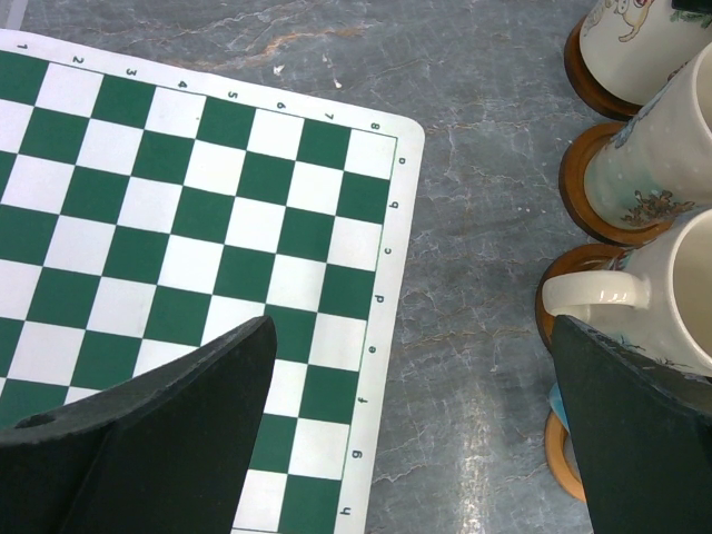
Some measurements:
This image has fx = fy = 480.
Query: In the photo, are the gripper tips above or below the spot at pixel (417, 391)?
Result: The gripper tips appear above the spot at pixel (417, 391) in the photo.
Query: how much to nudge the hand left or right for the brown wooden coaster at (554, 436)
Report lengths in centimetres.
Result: To line the gripper up with the brown wooden coaster at (554, 436), it needs to move 10.3 cm right.
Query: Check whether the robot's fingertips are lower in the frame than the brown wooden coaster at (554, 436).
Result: No.
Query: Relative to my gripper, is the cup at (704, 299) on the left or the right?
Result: To grasp the cup at (704, 299), the jaws have to slide right.
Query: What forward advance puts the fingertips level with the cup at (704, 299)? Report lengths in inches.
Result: Projected onto the approach axis, the distance from the fingertips to the cup at (704, 299) comes to 4.0 in.
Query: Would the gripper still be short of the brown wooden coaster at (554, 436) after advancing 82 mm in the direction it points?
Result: no
